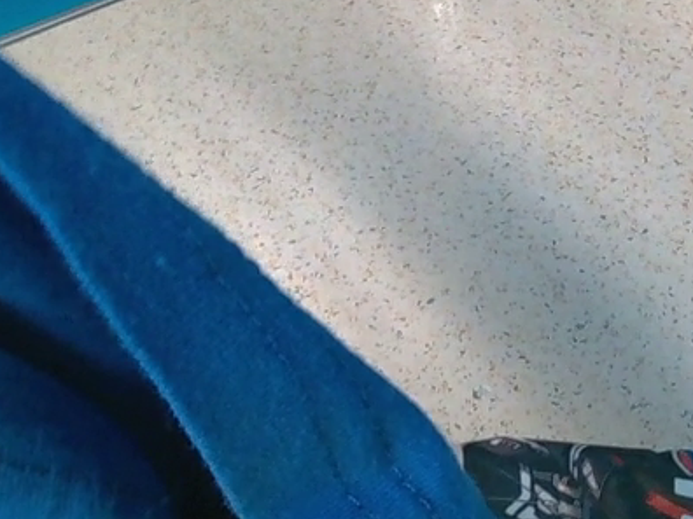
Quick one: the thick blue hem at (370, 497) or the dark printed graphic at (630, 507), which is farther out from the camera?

The dark printed graphic.

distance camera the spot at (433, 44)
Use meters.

Approximately 0.534 meters.

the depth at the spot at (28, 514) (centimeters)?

Approximately 7.5 centimeters.

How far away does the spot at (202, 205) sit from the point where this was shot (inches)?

Approximately 17.8 inches.

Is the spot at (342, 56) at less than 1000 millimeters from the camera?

Yes.

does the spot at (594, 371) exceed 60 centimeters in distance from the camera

No.

